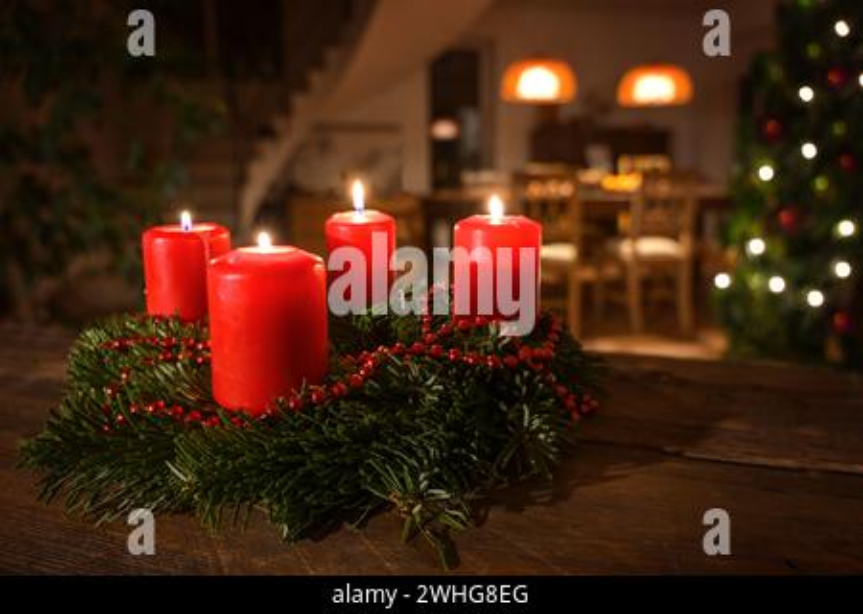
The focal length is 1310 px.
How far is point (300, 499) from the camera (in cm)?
76.7
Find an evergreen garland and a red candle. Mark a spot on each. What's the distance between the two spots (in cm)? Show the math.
Evergreen garland: at (321, 436), depth ~ 78.1 cm
Red candle: at (265, 325), depth ~ 79.0 cm
Difference across the image ~ 7.5 cm
Depth difference = 79.0 - 78.1 = 0.9 cm
Total distance = sqrt(difference across the image**2 + depth difference**2) = sqrt(7.5**2 + 0.9**2) = 7.6 cm
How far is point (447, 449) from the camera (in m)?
0.785
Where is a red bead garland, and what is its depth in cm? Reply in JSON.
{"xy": [351, 369], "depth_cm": 81.6}
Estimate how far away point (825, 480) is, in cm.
80.5
